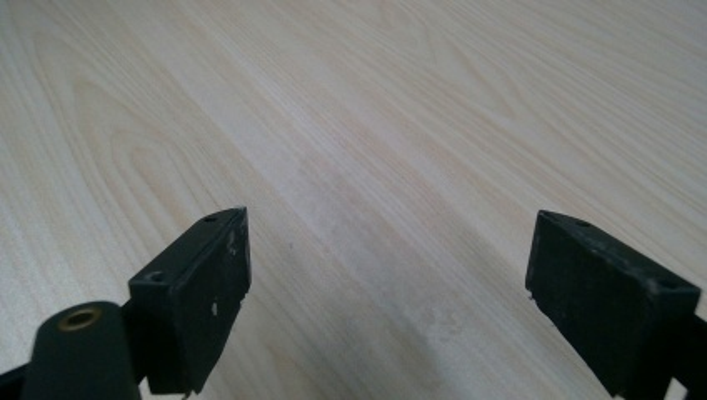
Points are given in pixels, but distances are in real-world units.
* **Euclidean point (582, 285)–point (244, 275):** 8.2 centimeters
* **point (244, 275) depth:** 9.7 centimeters
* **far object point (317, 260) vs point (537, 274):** point (317, 260)
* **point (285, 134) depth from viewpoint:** 17.3 centimeters
